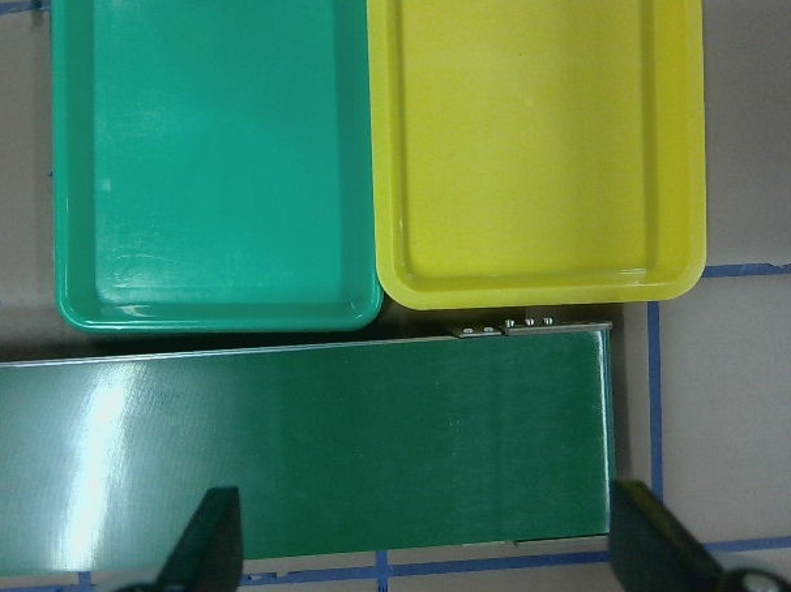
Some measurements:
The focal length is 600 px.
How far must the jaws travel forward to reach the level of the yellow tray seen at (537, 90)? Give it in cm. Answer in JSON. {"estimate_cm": 36.1}
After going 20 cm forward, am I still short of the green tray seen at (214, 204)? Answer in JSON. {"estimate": true}
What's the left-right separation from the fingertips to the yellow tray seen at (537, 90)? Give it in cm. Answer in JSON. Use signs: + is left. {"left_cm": -12.1}
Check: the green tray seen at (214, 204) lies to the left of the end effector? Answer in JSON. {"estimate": true}
